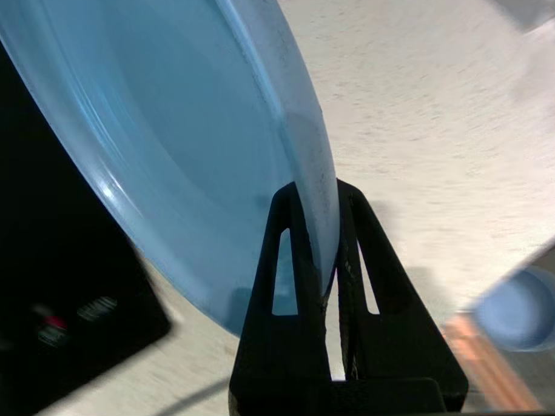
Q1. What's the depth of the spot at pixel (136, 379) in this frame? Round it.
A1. 27 centimetres

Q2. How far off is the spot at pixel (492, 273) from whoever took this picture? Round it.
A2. 28 centimetres

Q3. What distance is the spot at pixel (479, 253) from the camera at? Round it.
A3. 29 centimetres

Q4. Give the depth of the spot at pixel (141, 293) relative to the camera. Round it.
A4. 29 centimetres

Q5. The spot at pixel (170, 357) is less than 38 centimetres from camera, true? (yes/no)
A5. Yes

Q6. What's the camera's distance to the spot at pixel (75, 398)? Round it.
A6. 26 centimetres

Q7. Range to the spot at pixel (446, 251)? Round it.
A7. 29 centimetres

